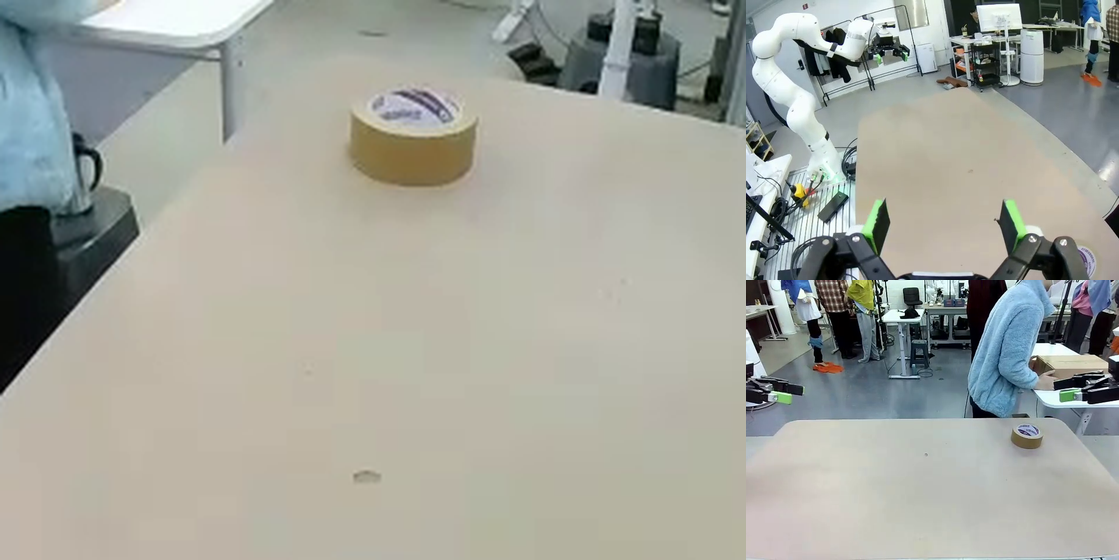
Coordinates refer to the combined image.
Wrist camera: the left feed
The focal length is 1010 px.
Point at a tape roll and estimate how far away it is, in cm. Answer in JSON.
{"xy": [413, 134], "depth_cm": 82.2}
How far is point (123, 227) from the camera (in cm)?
161.6
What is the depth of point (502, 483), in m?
0.588
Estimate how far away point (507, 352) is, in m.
0.681
